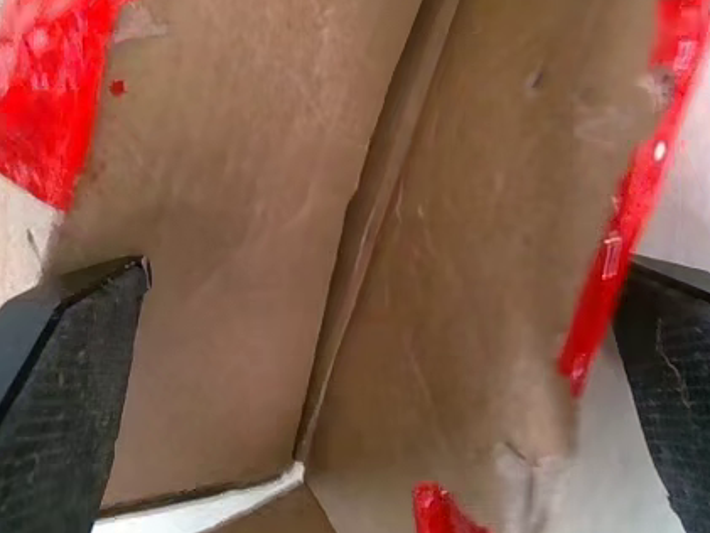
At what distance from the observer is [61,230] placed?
8.6cm

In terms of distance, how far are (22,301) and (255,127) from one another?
0.132 ft

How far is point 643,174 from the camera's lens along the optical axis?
7.8 centimetres

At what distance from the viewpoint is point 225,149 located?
0.096m

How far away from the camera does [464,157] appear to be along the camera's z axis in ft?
0.318

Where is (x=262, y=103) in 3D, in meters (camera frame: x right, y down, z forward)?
(-0.014, -0.024, 0.096)

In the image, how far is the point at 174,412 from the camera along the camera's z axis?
11.0 centimetres

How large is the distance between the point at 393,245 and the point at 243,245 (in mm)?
25

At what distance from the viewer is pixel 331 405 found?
12.8 centimetres

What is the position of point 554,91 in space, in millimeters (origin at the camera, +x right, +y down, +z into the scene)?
(25, -22, 82)

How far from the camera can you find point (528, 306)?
8.5 cm

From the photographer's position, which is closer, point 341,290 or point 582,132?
point 582,132

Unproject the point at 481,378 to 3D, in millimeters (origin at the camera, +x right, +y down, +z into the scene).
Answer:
(17, 15, 92)

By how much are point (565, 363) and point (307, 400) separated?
2.50 inches

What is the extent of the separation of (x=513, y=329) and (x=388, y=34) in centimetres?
5.1

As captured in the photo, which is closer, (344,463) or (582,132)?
(582,132)

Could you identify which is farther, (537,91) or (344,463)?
(344,463)

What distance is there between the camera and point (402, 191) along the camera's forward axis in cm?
11.0

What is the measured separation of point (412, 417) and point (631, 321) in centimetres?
3.8

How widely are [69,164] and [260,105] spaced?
0.028 m

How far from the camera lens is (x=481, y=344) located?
92 mm
